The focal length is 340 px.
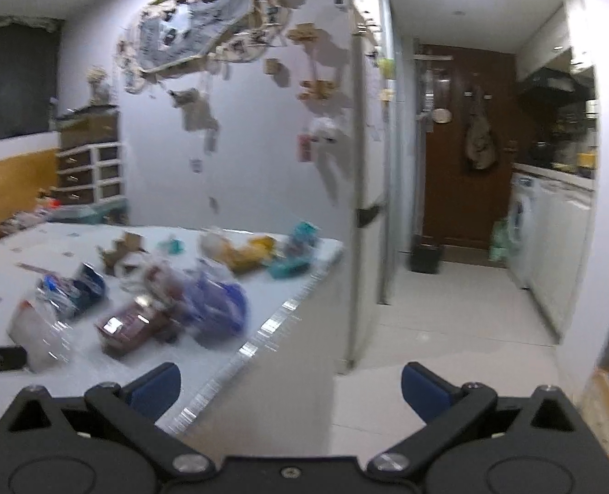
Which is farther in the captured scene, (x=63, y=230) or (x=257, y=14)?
(x=257, y=14)

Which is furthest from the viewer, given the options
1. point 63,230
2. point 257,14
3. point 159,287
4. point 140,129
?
point 140,129

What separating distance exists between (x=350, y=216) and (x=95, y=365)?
40.80 inches

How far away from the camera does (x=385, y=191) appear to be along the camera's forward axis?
5.447 feet

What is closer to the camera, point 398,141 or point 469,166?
point 398,141

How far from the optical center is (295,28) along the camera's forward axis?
1051 millimetres

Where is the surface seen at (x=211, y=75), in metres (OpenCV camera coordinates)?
(-0.372, -0.712, 1.244)

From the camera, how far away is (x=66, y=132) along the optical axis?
1357 mm

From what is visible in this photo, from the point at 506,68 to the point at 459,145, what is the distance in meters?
0.954

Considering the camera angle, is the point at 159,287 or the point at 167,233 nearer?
the point at 159,287

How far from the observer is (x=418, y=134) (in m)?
2.782

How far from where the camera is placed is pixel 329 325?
0.615m

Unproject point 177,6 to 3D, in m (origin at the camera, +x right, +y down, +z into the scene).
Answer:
(-0.548, -1.101, 1.180)

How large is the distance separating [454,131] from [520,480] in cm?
326.3

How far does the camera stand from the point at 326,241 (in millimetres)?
686

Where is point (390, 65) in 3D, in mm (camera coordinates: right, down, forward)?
(393, -839, 1374)

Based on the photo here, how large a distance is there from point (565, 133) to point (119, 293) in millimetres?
3197

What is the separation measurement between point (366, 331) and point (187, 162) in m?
1.153

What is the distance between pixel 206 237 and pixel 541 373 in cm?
162.3

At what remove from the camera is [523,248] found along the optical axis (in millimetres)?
2226

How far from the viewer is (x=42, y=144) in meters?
1.504

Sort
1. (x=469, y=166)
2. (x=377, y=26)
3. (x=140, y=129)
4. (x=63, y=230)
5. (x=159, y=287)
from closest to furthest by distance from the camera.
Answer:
(x=159, y=287)
(x=63, y=230)
(x=377, y=26)
(x=140, y=129)
(x=469, y=166)

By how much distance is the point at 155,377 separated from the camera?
10.2cm
